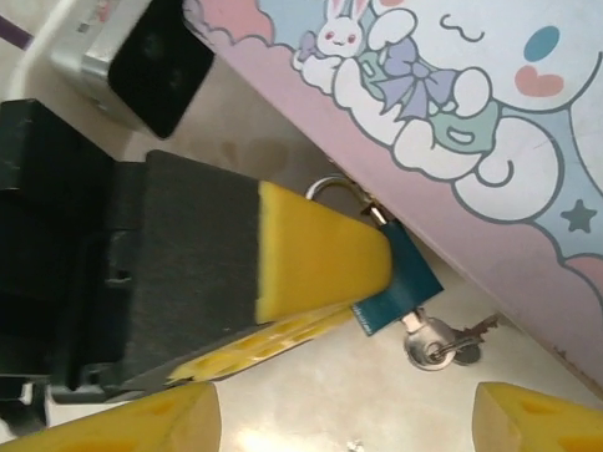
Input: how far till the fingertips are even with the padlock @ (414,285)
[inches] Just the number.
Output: 1.7
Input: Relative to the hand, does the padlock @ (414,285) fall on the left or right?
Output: right
